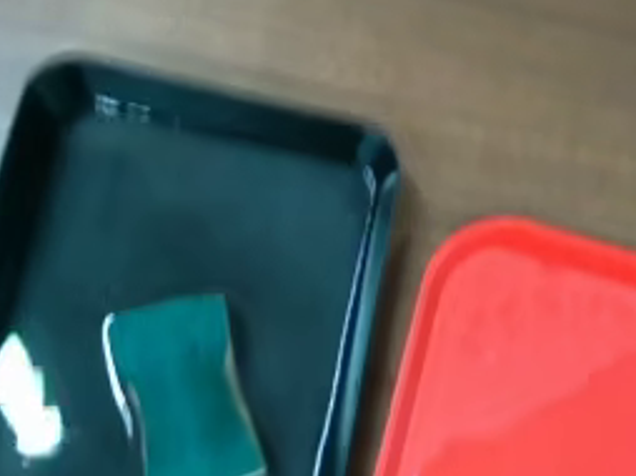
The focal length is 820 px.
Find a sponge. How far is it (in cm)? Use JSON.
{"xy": [186, 402], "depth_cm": 37.0}
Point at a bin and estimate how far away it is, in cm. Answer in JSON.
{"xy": [68, 231], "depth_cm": 41.0}
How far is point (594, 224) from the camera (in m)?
0.458
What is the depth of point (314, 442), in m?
0.406
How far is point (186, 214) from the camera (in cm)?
42.1
